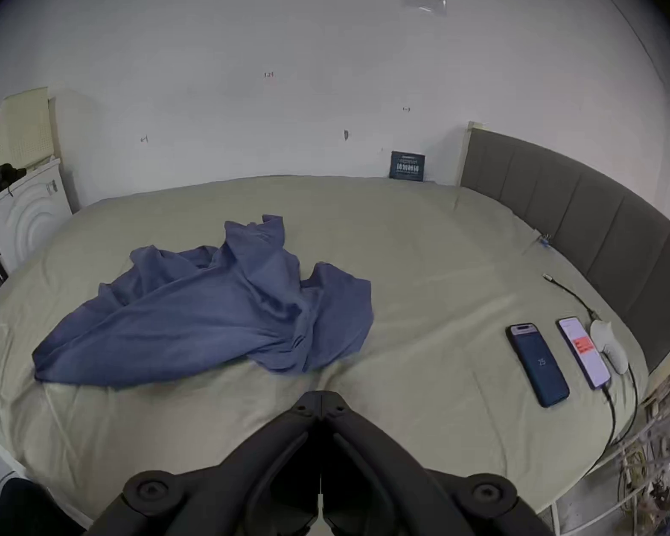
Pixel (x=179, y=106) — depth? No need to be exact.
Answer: I'd estimate 802 millimeters.
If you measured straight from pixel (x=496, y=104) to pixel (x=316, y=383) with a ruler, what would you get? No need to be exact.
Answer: I get 1482 millimeters.
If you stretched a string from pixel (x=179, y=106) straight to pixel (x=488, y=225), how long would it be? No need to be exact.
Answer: They're about 1323 millimeters apart.
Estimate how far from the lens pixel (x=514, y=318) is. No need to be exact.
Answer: Close to 349 millimeters.
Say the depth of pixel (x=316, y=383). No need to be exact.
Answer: 255 millimeters from the camera.
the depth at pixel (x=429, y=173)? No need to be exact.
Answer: Around 1135 millimeters.
